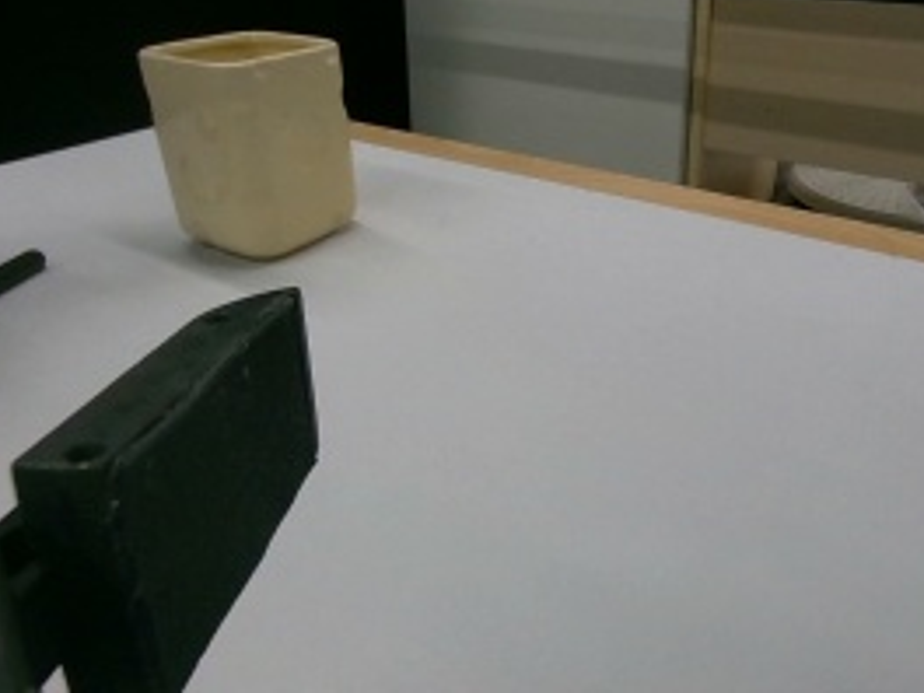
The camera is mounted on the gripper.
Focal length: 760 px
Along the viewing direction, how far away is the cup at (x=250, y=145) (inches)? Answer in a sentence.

From the lens, the cup at (x=250, y=145) is about 15.1 inches away.

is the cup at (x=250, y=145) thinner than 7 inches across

yep

